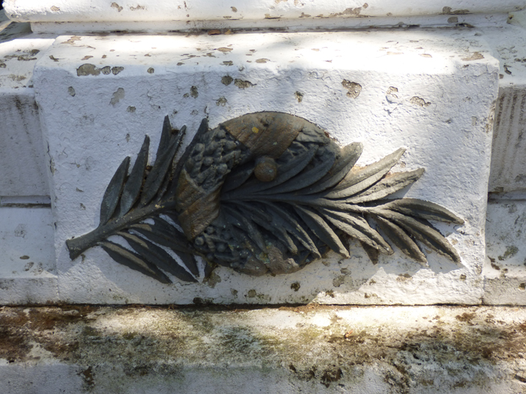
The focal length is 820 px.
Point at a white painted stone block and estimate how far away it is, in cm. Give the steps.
Location: (281, 80)
Endpoints: (46, 134), (489, 149)
Apparent span = √((489 - 46)² + (149 - 134)²) = 443 px
Real span ≈ 65.5 cm
Depth = focal length × real span / apparent span = 820 × 65.5 / 443 = 121.2 cm
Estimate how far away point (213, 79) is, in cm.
118.2
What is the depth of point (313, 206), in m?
1.201
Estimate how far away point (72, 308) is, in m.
1.289
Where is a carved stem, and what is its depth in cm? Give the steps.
Location: (115, 227)
Endpoints: (68, 249), (172, 201)
Apparent span = √((172 - 68)² + (249 - 201)²) = 115 px
Real span ≈ 17.6 cm
Depth = focal length × real span / apparent span = 820 × 17.6 / 115 = 125.5 cm
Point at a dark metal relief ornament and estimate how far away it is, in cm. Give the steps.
Location: (257, 202)
Endpoints: (66, 242), (457, 217)
Apparent span = √((457 - 66)² + (242 - 217)²) = 392 px
Real span ≈ 58.1 cm
Depth = focal length × real span / apparent span = 820 × 58.1 / 392 = 121.5 cm
